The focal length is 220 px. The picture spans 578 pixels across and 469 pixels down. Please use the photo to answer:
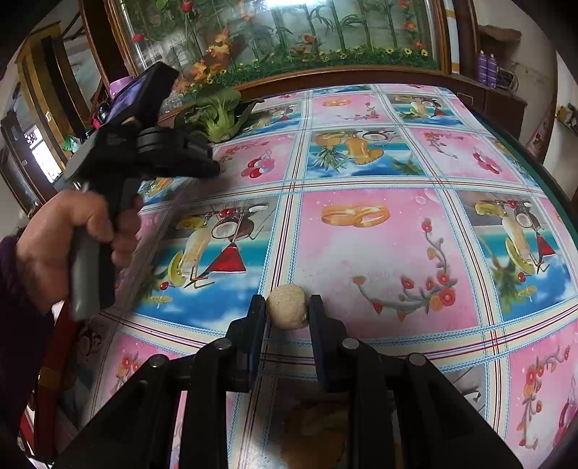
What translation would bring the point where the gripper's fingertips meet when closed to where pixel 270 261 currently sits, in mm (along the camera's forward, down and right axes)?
(29, -24, -12)

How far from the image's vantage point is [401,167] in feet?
0.640

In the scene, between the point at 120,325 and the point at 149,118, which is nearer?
the point at 149,118

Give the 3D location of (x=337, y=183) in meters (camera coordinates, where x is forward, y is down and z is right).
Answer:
(0.198, -0.057, 0.048)

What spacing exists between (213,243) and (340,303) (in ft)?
0.382

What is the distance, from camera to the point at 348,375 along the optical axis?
67mm

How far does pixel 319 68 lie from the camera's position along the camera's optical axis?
0.877 m

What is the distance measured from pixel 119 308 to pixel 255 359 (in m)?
0.172

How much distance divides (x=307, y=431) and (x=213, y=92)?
0.433 meters

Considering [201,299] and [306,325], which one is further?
[201,299]

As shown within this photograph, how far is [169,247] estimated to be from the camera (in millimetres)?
197

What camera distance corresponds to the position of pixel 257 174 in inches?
9.40

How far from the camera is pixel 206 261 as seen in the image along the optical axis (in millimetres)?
173

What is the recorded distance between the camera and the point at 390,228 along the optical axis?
15.2 centimetres

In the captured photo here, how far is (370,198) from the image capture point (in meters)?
0.176

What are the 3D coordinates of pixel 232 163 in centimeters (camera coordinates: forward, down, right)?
(27.5, -10.7, -7.1)

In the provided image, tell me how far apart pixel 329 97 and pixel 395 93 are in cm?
13.6

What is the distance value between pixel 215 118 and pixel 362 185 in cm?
26.5

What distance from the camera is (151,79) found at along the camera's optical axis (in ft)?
0.381

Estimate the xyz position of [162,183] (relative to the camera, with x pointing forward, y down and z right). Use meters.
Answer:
(0.303, -0.096, -0.196)

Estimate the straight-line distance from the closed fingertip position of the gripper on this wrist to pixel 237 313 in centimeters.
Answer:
3.5

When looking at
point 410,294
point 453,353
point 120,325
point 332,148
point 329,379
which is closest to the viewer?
point 329,379

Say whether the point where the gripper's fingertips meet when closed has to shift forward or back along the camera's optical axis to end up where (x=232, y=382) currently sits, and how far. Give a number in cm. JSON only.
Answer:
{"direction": "back", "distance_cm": 6.4}

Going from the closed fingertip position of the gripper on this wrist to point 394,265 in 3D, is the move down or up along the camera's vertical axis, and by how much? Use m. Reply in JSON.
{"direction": "up", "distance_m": 0.022}

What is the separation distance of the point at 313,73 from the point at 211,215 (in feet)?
3.527

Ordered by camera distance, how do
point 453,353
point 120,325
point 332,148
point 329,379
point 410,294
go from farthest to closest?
point 332,148 → point 120,325 → point 410,294 → point 453,353 → point 329,379

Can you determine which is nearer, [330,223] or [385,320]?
[385,320]
